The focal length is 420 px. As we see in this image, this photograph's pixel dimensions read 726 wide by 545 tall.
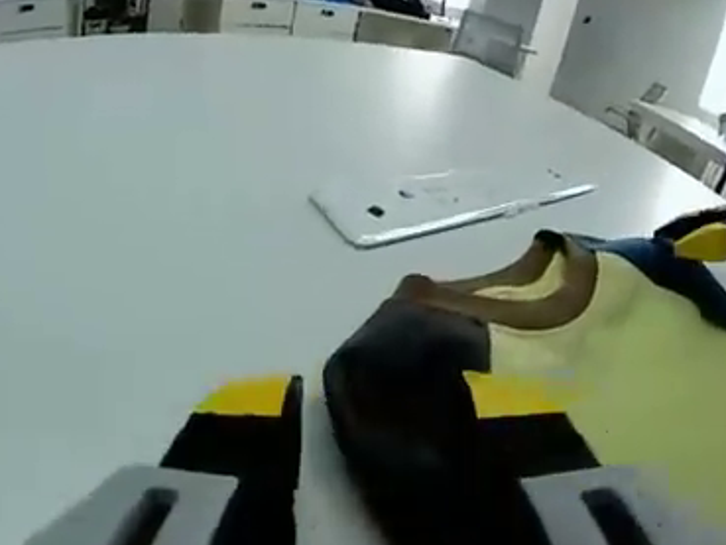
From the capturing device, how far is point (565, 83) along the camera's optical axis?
4177 millimetres

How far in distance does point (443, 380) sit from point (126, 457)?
0.11m

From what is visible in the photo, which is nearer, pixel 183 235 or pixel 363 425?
pixel 363 425

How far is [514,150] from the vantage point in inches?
16.19

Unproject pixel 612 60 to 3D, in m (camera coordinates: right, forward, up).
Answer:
(2.889, 3.649, 2.309)

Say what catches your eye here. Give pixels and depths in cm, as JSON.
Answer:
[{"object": "white table", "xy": [20, 252], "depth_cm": 15.3}, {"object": "brown collar", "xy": [551, 290], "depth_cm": 20.7}, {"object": "yellow garment", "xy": [669, 410], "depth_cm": 15.3}]

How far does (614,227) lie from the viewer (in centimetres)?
31.9

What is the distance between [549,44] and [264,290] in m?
4.44

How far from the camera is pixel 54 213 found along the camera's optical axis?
0.592 ft

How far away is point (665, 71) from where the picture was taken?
10.599 ft

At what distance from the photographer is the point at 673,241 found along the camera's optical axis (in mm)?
242

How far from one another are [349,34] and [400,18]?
0.47 metres

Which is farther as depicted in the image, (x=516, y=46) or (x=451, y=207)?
(x=516, y=46)

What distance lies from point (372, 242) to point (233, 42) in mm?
534

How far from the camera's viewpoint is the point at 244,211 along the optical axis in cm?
22.5

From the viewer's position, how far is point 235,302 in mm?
174

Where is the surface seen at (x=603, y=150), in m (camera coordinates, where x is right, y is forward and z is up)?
(0.364, 0.532, 0.171)

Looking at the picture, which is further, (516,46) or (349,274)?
(516,46)
